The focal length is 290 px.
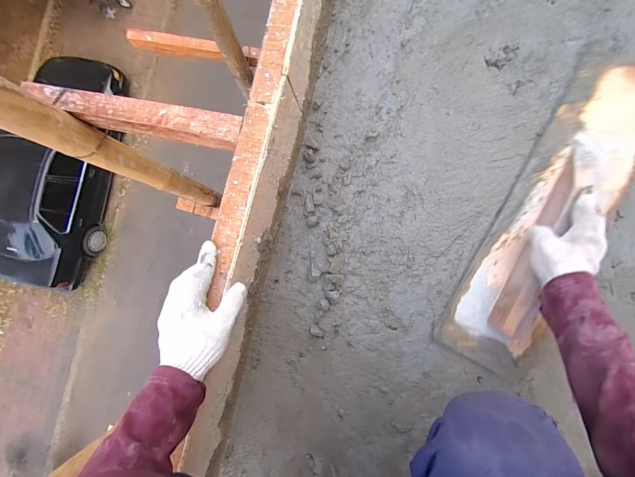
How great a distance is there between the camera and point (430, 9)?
54.7cm

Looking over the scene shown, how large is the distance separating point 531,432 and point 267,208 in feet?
1.325

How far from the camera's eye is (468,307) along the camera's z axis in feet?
1.650

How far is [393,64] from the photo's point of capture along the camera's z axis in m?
0.549

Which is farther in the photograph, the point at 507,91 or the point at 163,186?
the point at 163,186

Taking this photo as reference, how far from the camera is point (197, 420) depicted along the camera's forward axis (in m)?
0.406

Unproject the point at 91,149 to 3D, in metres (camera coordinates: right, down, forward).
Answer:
(-0.380, -0.150, 0.491)

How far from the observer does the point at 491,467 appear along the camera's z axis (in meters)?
0.231

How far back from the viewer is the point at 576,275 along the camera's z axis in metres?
0.384

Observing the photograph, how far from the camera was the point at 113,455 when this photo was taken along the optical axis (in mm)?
276

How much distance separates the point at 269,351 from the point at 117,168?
460 mm

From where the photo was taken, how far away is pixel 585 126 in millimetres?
494

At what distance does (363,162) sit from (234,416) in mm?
538

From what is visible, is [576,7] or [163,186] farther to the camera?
[163,186]

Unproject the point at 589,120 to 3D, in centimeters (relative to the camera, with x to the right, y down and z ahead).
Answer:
(45.7, -19.8, 49.2)

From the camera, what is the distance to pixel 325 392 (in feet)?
1.767

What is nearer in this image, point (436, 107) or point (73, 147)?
point (73, 147)

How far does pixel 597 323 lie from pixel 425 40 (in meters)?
0.527

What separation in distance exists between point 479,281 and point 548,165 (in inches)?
9.03

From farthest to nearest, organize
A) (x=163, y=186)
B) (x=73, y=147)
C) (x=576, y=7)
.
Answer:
(x=163, y=186), (x=576, y=7), (x=73, y=147)

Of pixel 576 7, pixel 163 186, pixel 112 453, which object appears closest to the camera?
pixel 112 453

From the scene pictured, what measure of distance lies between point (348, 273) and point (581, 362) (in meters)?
0.335

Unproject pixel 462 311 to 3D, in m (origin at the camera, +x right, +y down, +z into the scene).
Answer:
(0.250, 0.125, 0.503)
